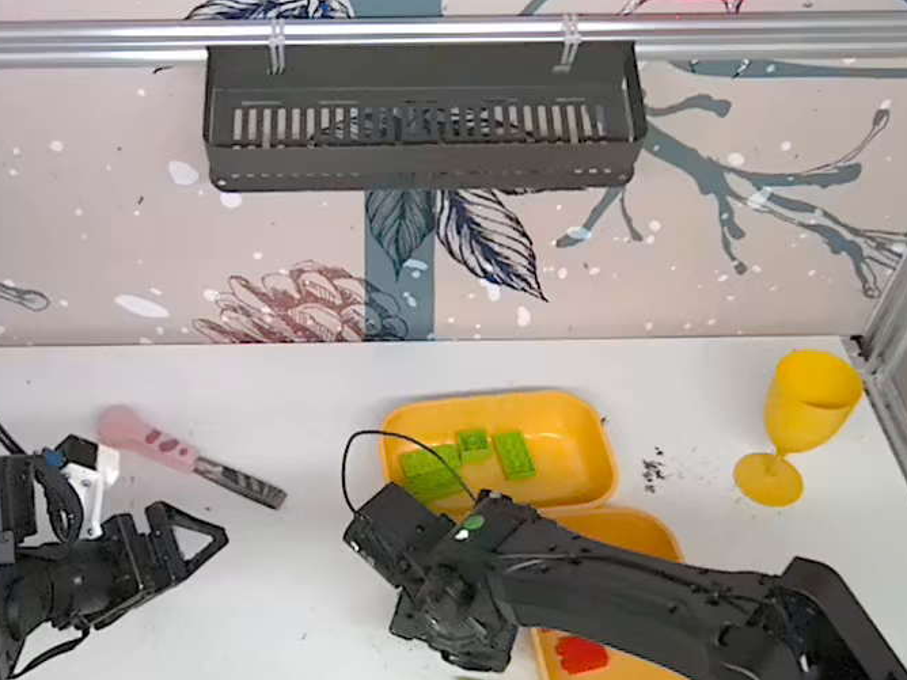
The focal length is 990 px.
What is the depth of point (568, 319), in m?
1.275
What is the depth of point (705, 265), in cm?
121.9
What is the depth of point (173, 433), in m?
1.154
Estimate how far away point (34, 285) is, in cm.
123.1
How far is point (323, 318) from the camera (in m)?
1.270
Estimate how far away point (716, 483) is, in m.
1.117
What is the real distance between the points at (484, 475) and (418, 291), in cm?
26.5
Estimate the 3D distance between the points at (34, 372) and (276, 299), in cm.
32.1
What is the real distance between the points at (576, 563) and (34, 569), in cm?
38.5
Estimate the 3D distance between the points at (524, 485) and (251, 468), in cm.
31.0
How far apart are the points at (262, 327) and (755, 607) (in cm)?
84.2
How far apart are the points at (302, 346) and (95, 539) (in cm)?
55.5
